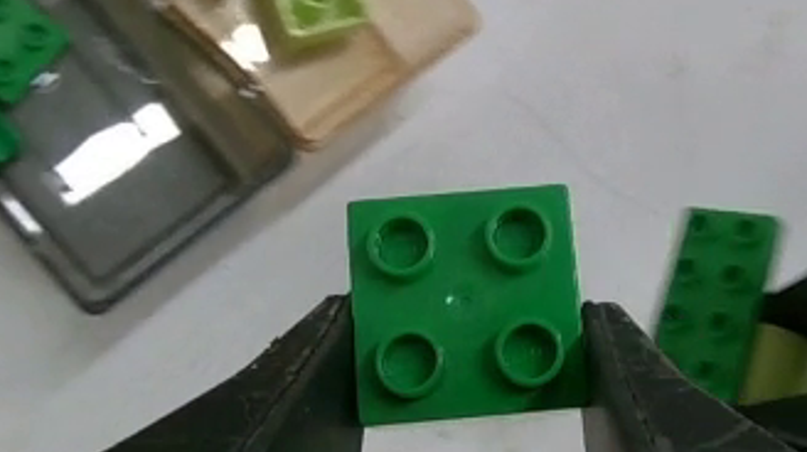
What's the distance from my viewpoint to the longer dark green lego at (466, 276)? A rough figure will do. 5 inches.
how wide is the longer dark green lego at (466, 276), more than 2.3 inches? No.
